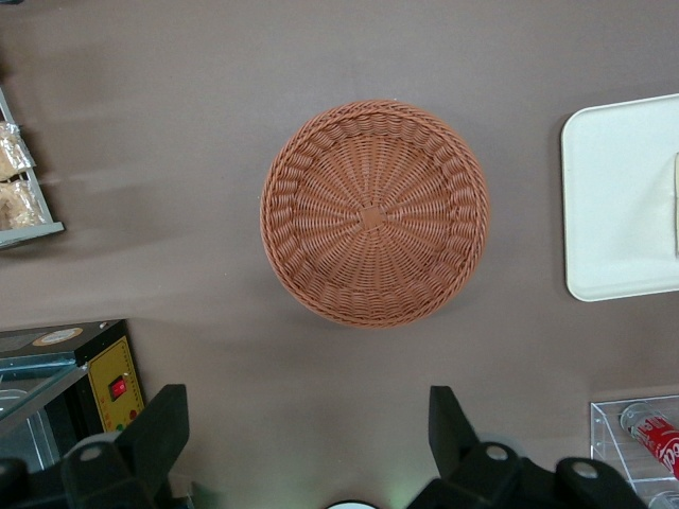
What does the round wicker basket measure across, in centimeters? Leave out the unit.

28.7

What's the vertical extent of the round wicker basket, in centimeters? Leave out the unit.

6.0

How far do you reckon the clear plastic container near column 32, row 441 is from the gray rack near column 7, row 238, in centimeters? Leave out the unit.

28.0

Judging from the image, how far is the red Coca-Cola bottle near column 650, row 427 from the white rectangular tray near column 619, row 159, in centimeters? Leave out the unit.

37.4

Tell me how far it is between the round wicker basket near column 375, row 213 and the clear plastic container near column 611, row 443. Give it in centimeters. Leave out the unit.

51.4

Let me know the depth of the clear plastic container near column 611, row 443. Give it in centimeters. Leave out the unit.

63.3

